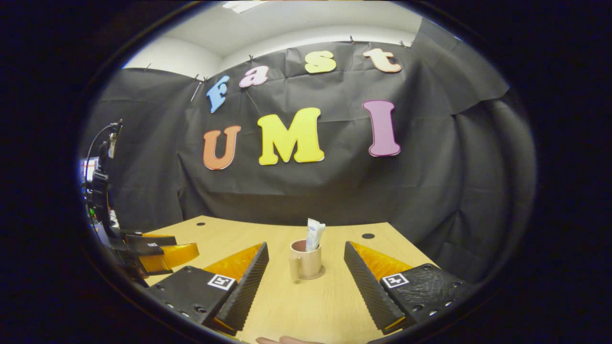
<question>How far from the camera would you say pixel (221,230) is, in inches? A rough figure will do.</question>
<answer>The camera is 25 in from pixel (221,230).</answer>
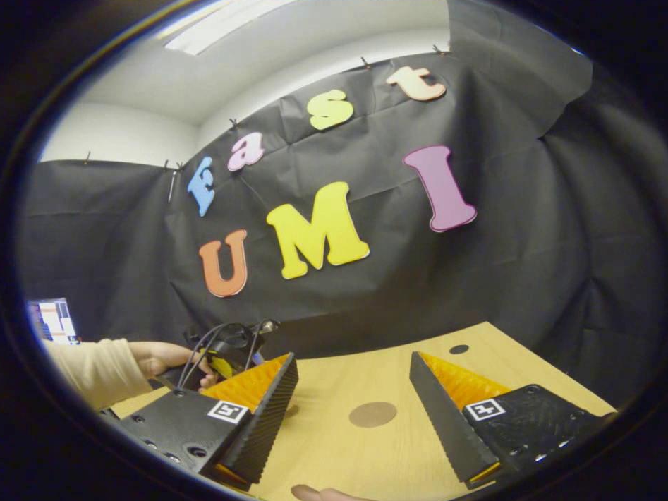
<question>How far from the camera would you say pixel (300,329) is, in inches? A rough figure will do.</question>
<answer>The camera is 32 in from pixel (300,329).</answer>
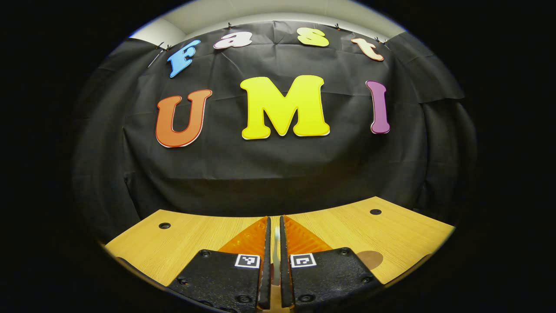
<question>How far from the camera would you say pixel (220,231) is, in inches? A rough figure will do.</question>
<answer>The camera is 14 in from pixel (220,231).</answer>
